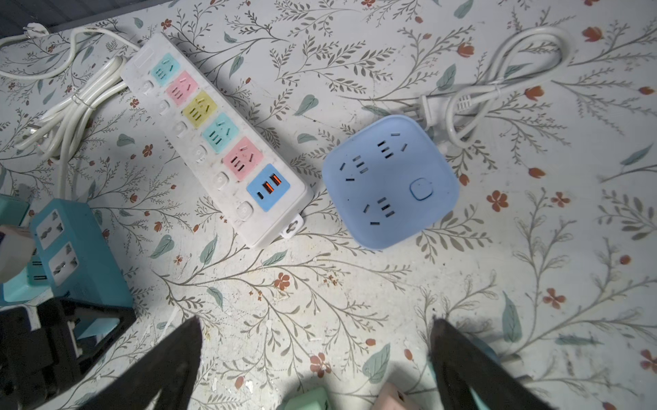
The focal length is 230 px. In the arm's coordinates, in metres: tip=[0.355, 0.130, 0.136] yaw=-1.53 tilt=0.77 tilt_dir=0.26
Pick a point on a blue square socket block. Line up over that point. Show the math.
Blue square socket block: at (391, 182)
Going straight down, the gripper lands at: (343, 297)
Gap right in the image ≈ 0.048 m
Gap up in the image ≈ 0.088 m
Image right, in the arm's axes = (cos(yaw), sin(yaw)) = (cos(-1.53), sin(-1.53)) = (0.041, -0.999)
Image up, in the arm's axes = (-sin(yaw), cos(yaw)) = (0.999, 0.041)
Move = gap right × image right + gap up × image up = 0.048 × (0.041, -0.999) + 0.088 × (0.999, 0.041) = (0.090, -0.044) m
Target = tip + move = (0.355, 0.130) + (0.090, -0.044) = (0.445, 0.086) m
Distance to move = √(0.090² + (-0.044)²) = 0.100 m
Lined up before moving (within 0.02 m)? 0.100 ≥ 0.02, so no
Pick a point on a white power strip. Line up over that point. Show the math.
White power strip: at (258, 191)
Going straight down, the gripper lands at: (343, 297)
Gap right in the image ≈ -0.073 m
Gap up in the image ≈ 0.091 m
Image right, in the arm's axes = (cos(yaw), sin(yaw)) = (cos(-1.53), sin(-1.53)) = (0.041, -0.999)
Image up, in the arm's axes = (-sin(yaw), cos(yaw)) = (0.999, 0.041)
Move = gap right × image right + gap up × image up = -0.073 × (0.041, -0.999) + 0.091 × (0.999, 0.041) = (0.088, 0.077) m
Target = tip + move = (0.355, 0.130) + (0.088, 0.077) = (0.443, 0.207) m
Distance to move = √(0.088² + 0.077²) = 0.117 m
Lined up before moving (within 0.02 m)? 0.117 ≥ 0.02, so no
